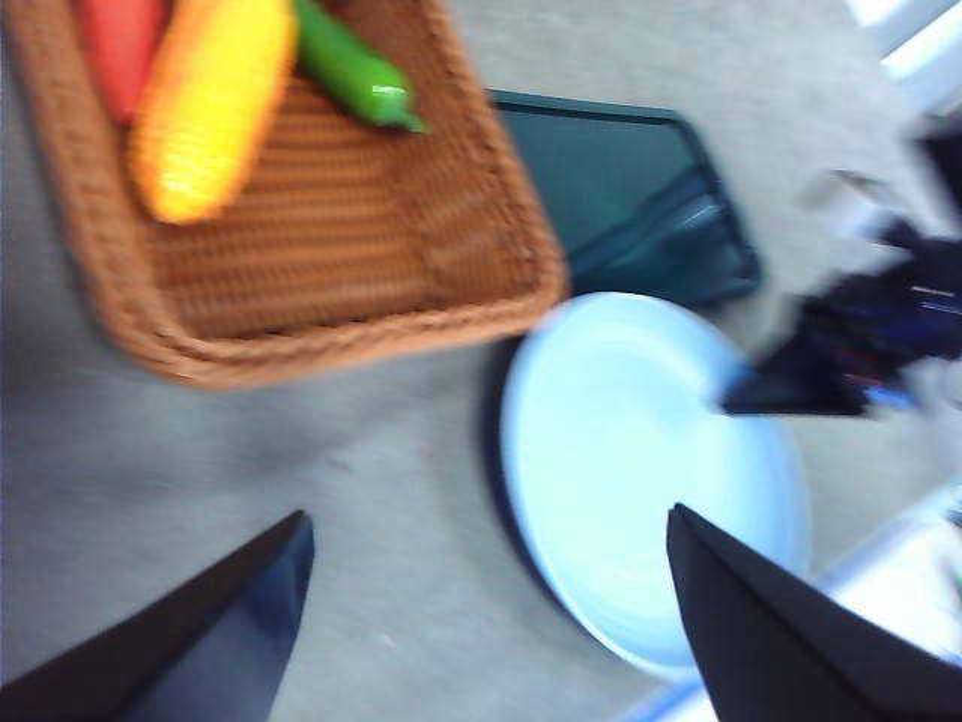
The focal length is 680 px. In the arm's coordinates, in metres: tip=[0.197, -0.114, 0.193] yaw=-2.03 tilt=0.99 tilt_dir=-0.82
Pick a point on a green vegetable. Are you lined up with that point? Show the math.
Green vegetable: at (353, 68)
Going straight down, the gripper lands at: (268, 657)
Gap right in the image ≈ -0.015 m (as if seen from straight overhead; perspective puts the point's pixel right of the landing spot)
Gap up in the image ≈ 0.263 m
Image right, in the arm's axes = (cos(yaw), sin(yaw)) = (cos(-2.03), sin(-2.03)) = (-0.443, -0.896)
Image up, in the arm's axes = (-sin(yaw), cos(yaw)) = (0.896, -0.443)
Move = gap right × image right + gap up × image up = -0.015 × (-0.443, -0.896) + 0.263 × (0.896, -0.443) = (0.242, -0.103) m
New position = tip + move = (0.197, -0.114) + (0.242, -0.103) = (0.439, -0.217) m
Distance to move = √(0.242² + (-0.103)²) = 0.263 m
Lined up (within 0.02 m)? 0.263 ≥ 0.02, so no
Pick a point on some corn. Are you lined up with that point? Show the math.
Corn: at (212, 98)
Going straight down, the gripper lands at: (268, 657)
Gap right in the image ≈ -0.070 m
Gap up in the image ≈ 0.192 m
Image right, in the arm's axes = (cos(yaw), sin(yaw)) = (cos(-2.03), sin(-2.03)) = (-0.443, -0.896)
Image up, in the arm's axes = (-sin(yaw), cos(yaw)) = (0.896, -0.443)
Move = gap right × image right + gap up × image up = -0.070 × (-0.443, -0.896) + 0.192 × (0.896, -0.443) = (0.203, -0.022) m
New position = tip + move = (0.197, -0.114) + (0.203, -0.022) = (0.400, -0.136) m
Distance to move = √(0.203² + (-0.022)²) = 0.204 m
Lined up (within 0.02 m)? 0.204 ≥ 0.02, so no
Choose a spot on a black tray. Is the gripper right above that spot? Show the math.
Black tray: at (624, 203)
Going straight down, the gripper lands at: (268, 657)
Gap right in the image ≈ 0.194 m
Gap up in the image ≈ 0.305 m
Image right, in the arm's axes = (cos(yaw), sin(yaw)) = (cos(-2.03), sin(-2.03)) = (-0.443, -0.896)
Image up, in the arm's axes = (-sin(yaw), cos(yaw)) = (0.896, -0.443)
Move = gap right × image right + gap up × image up = 0.194 × (-0.443, -0.896) + 0.305 × (0.896, -0.443) = (0.187, -0.309) m
New position = tip + move = (0.197, -0.114) + (0.187, -0.309) = (0.384, -0.423) m
Distance to move = √(0.187² + (-0.309)²) = 0.361 m
Lined up (within 0.02 m)? 0.361 ≥ 0.02, so no
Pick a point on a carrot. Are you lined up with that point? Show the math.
Carrot: at (122, 45)
Going straight down, the gripper lands at: (268, 657)
Gap right in the image ≈ -0.109 m
Gap up in the image ≈ 0.219 m
Image right, in the arm's axes = (cos(yaw), sin(yaw)) = (cos(-2.03), sin(-2.03)) = (-0.443, -0.896)
Image up, in the arm's axes = (-sin(yaw), cos(yaw)) = (0.896, -0.443)
Move = gap right × image right + gap up × image up = -0.109 × (-0.443, -0.896) + 0.219 × (0.896, -0.443) = (0.245, 0.001) m
New position = tip + move = (0.197, -0.114) + (0.245, 0.001) = (0.442, -0.113) m
Distance to move = √(0.245² + 0.001²) = 0.245 m
Lined up (within 0.02 m)? 0.245 ≥ 0.02, so no
